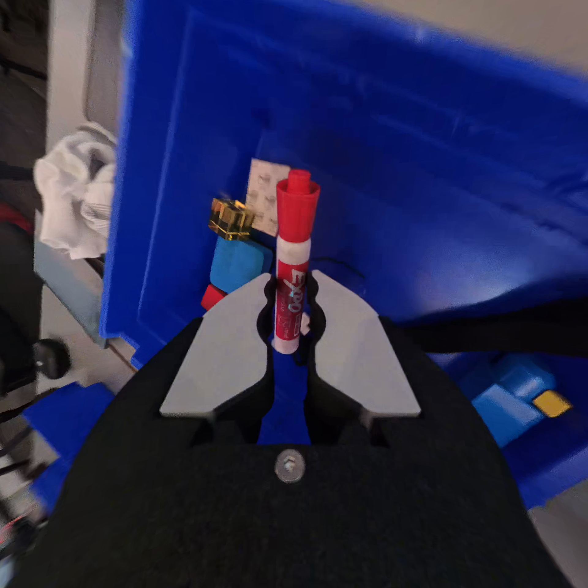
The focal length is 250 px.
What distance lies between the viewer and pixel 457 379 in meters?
0.184

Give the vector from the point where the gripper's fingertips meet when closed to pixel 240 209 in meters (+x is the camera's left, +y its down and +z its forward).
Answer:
(0.042, -0.058, 0.055)

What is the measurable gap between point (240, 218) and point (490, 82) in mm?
159

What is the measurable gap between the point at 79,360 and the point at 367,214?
561mm

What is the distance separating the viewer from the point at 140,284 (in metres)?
0.189

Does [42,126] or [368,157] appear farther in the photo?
[42,126]

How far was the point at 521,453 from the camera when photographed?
0.486 feet

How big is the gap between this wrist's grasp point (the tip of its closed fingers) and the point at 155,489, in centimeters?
11.0

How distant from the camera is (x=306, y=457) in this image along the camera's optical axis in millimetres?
50

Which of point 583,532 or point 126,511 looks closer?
point 126,511

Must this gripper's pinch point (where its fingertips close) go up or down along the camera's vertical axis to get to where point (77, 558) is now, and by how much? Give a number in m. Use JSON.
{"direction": "down", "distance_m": 0.051}

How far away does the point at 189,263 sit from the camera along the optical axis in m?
0.216

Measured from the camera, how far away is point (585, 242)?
0.448 ft

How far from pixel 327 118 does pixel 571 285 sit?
18.1 cm

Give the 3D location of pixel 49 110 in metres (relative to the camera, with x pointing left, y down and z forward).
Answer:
(0.295, -0.221, 0.297)

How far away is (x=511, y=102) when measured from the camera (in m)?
0.074

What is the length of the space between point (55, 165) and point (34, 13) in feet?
6.025

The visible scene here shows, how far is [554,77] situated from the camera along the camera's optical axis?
62 millimetres

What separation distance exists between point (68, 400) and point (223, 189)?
44.0 cm

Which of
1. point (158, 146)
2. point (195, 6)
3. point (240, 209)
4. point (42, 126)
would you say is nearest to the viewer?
point (195, 6)

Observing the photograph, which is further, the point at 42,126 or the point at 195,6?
the point at 42,126

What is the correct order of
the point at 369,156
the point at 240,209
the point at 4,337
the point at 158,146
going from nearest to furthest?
the point at 158,146 < the point at 369,156 < the point at 240,209 < the point at 4,337

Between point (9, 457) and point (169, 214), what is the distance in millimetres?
5181

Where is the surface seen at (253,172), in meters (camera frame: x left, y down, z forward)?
(0.032, -0.098, 0.199)

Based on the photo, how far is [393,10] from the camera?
148 mm

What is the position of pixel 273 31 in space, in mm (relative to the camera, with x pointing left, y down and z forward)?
(8, -109, 102)

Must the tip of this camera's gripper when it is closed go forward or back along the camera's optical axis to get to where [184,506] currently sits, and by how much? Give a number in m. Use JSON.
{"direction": "back", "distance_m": 0.100}
